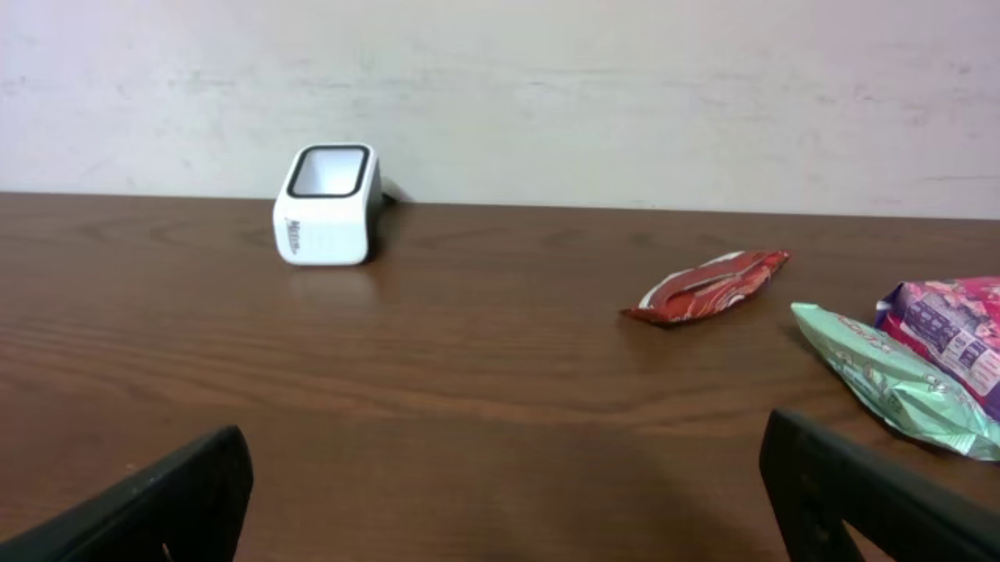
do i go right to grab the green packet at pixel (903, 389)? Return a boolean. true
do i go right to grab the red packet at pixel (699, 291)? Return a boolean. true
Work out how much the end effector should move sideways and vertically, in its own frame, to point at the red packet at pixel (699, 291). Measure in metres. right: 0.160 m, down: 0.105 m
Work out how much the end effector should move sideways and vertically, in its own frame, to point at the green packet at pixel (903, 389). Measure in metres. right: 0.227 m, down: 0.101 m
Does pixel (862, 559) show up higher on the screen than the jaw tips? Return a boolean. false
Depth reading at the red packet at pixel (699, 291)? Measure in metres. around 0.404 m
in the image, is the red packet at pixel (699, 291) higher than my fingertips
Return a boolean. true
